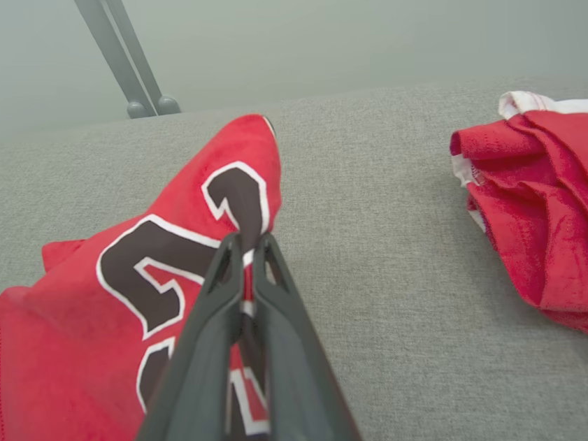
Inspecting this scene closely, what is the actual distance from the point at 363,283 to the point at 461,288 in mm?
54

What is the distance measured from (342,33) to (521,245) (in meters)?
0.52

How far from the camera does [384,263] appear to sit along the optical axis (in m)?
0.23

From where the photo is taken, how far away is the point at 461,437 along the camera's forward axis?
6.81 inches

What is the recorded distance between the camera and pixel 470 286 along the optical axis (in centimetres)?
21.7

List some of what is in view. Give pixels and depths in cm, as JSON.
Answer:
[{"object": "jersey", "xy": [68, 328], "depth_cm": 14.4}]

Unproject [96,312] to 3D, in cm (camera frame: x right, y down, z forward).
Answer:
(-8.1, 3.8, 13.2)

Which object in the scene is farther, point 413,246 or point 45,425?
point 413,246

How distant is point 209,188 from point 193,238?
1.8 centimetres

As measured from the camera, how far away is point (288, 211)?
265 millimetres

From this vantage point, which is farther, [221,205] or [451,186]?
[451,186]

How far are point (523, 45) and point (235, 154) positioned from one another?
68.5 centimetres

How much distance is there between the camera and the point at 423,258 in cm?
23.1

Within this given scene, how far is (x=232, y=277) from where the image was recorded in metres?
0.08

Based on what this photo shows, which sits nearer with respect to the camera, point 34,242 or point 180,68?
point 34,242

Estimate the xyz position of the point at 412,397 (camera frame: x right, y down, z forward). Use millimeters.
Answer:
(58, 88, 184)

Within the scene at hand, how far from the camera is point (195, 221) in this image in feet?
0.37

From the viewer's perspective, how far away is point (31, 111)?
0.68 meters
